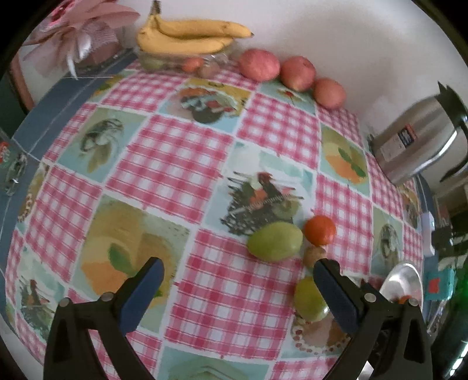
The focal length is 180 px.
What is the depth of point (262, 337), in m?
0.149
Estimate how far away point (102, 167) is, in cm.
17.2
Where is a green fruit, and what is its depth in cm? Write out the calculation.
Location: (278, 240)
Edges: (268, 224), (282, 259)
Size in pixels = sqrt((282 - 268)^2 + (259 - 224)^2) = 38 px
Actual size ≈ 3.5 cm
Distance from the camera = focal length * actual size / size in pixels = 180 * 3.5 / 38 = 16.6 cm
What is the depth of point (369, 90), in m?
0.267
